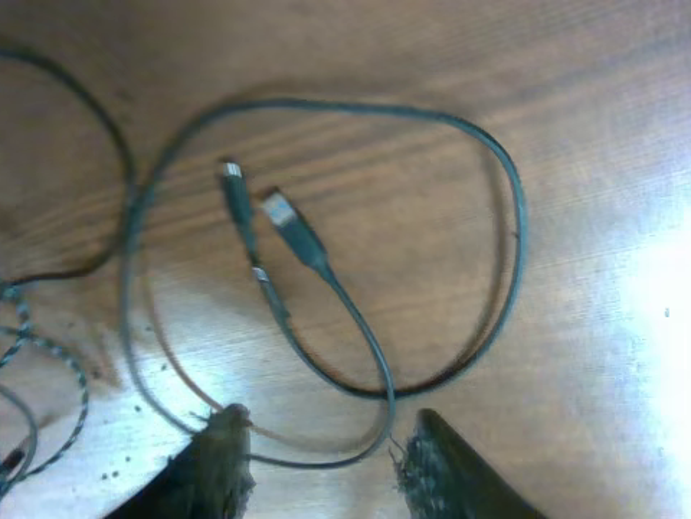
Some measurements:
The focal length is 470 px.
**Question:** I'd like the distance from the camera to the spot at 172,208.
**Answer:** 25.3 centimeters.

**Question:** Which is at less depth: the spot at 241,333 or the spot at 330,189?
**Answer:** The spot at 330,189.

**Question:** Is it the case that the spot at 380,431 is closer to the camera than the spot at 601,51? (yes/no)
**Answer:** No.

**Question:** Say how far the spot at 601,51 is from the spot at 114,49.
**Answer:** 21.9 centimeters.

**Question:** Tell me how far into the scene the spot at 618,198 sits, measured from the camera.
**Answer:** 20.0 centimeters.

**Question:** How far is the spot at 114,49 from me, looking through this camera?
**Answer:** 22.6 centimeters.

**Question:** Next, the distance between the spot at 380,431 and the spot at 618,198.
**Answer:** 17.8 centimeters.

